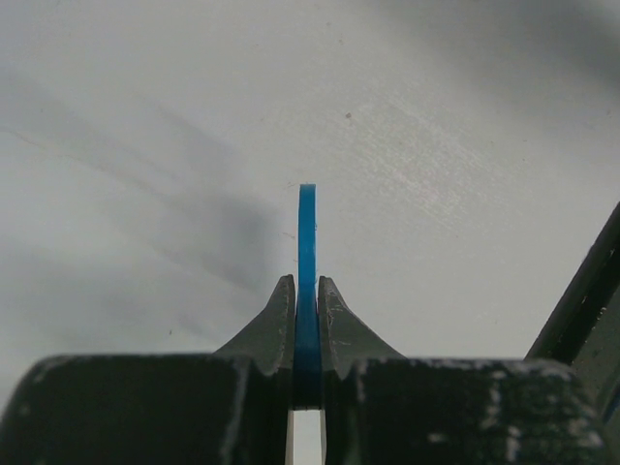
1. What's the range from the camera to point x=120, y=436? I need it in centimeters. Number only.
3.0
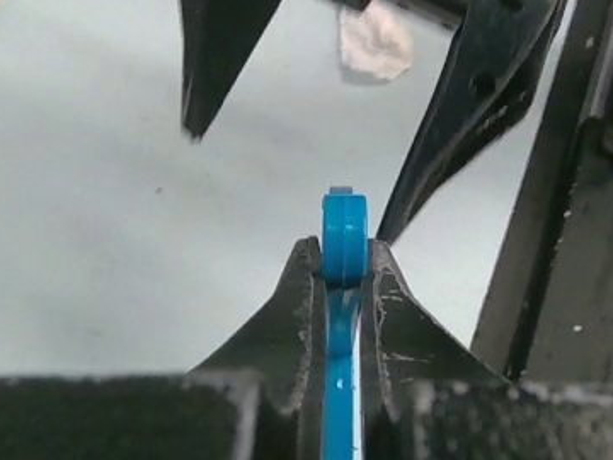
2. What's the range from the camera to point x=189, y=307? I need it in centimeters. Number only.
45.9
